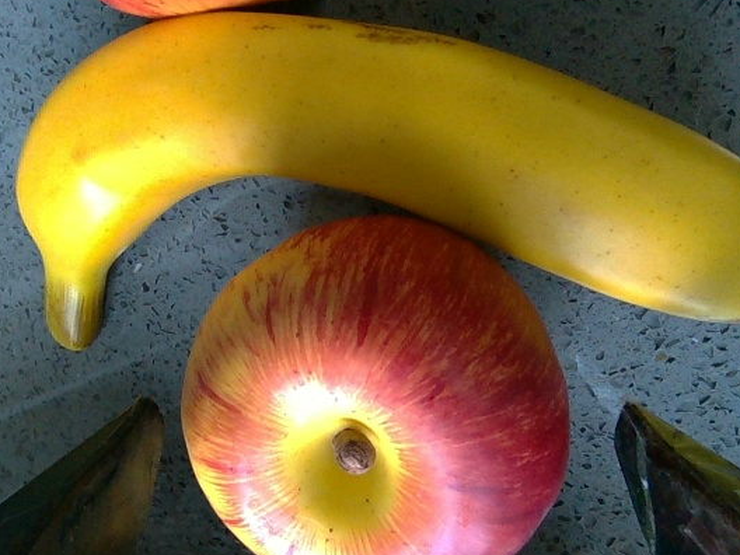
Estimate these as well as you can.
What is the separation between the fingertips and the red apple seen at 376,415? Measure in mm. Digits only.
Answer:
14
